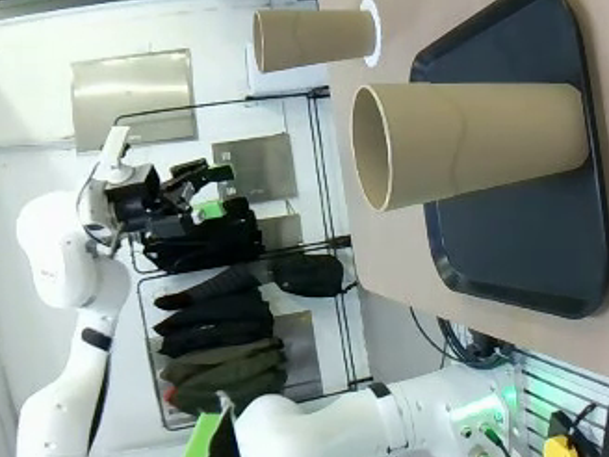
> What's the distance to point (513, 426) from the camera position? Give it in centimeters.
92.5 cm
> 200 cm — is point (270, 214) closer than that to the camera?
no
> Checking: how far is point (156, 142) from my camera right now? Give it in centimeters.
420.9 cm
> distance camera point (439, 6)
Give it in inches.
26.5 in
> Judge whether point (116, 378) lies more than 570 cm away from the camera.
no
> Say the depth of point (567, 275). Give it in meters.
0.509 m
